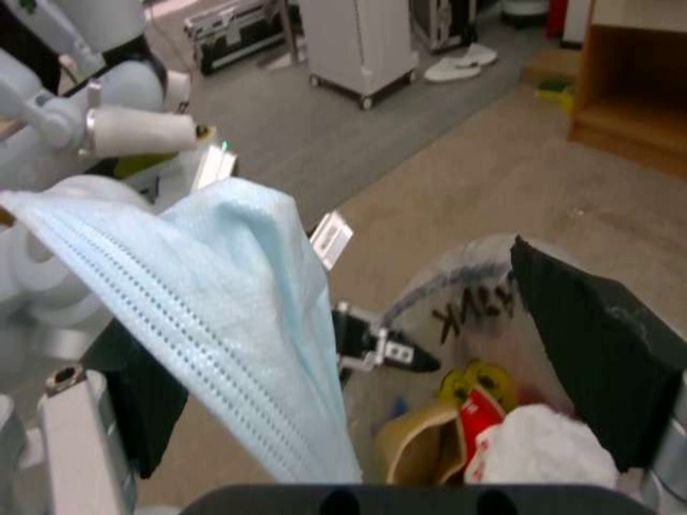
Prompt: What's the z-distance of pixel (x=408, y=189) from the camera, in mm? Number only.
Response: 1172

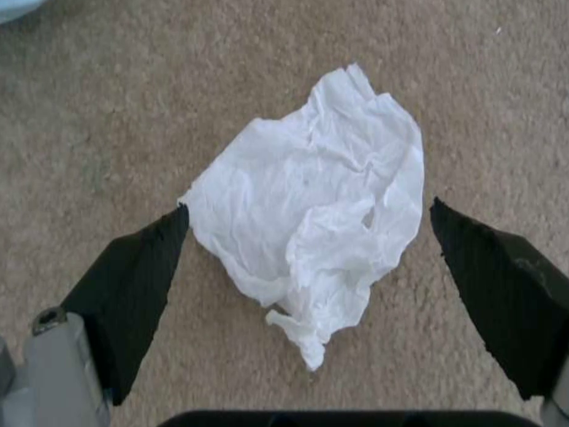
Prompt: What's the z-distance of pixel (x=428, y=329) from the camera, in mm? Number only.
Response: 167

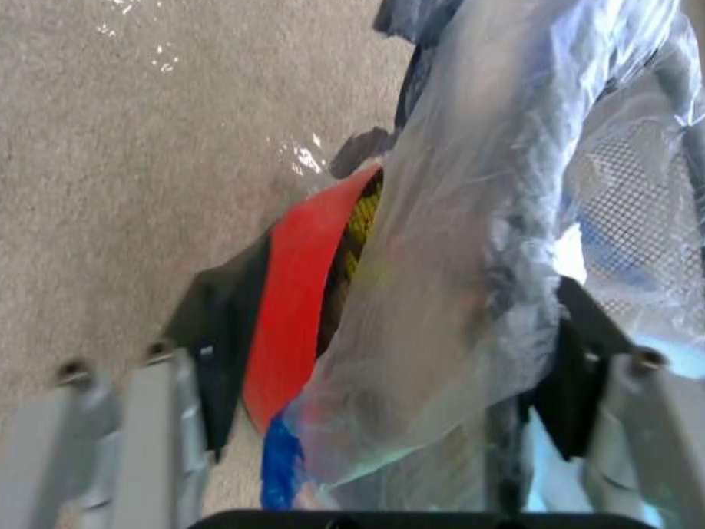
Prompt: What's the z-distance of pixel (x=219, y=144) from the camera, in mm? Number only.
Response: 298

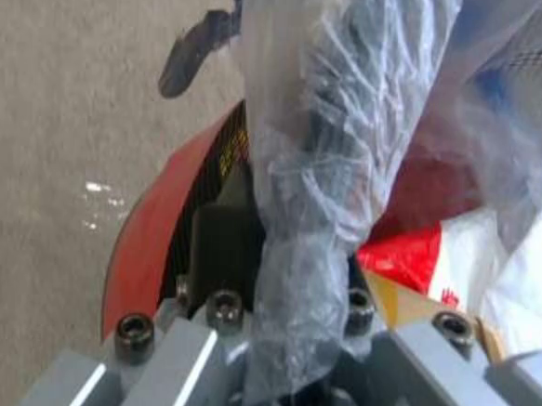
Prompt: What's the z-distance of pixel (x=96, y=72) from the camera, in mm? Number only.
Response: 494

